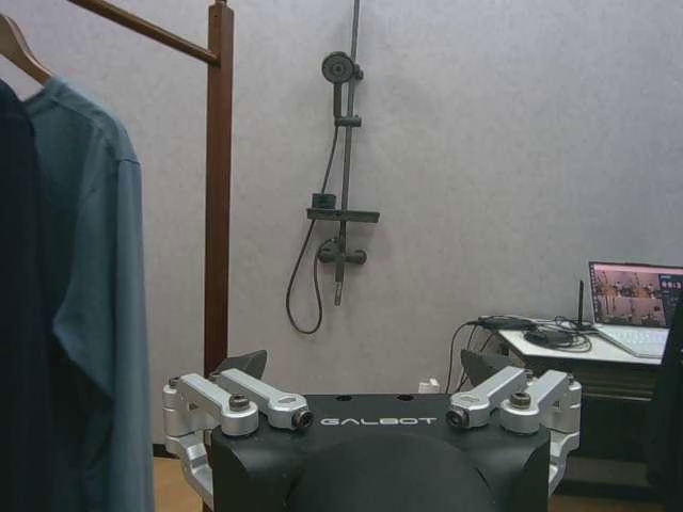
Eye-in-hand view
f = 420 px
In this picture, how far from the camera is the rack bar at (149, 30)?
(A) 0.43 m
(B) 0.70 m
(B)
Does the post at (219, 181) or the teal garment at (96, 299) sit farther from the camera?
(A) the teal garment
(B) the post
(B)
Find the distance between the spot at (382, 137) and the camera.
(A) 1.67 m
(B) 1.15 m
(A)
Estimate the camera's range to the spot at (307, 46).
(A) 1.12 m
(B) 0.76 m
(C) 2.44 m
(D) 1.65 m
(D)
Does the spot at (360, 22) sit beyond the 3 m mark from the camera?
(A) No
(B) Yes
(A)
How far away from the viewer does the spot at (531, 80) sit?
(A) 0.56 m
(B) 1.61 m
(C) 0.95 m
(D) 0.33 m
(B)
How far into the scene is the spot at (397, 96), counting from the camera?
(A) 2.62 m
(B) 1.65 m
(B)
